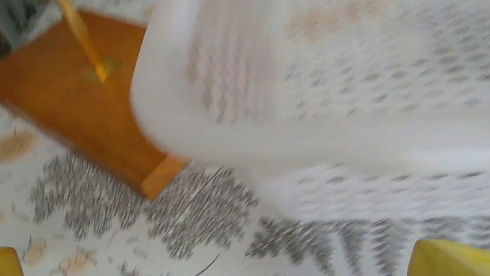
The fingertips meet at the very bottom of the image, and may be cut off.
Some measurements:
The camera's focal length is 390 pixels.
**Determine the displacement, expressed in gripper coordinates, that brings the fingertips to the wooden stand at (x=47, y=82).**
left by 124 millimetres, down by 31 millimetres, forward by 209 millimetres

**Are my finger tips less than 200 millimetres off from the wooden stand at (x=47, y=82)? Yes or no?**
no

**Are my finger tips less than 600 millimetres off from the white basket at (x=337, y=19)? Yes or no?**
yes

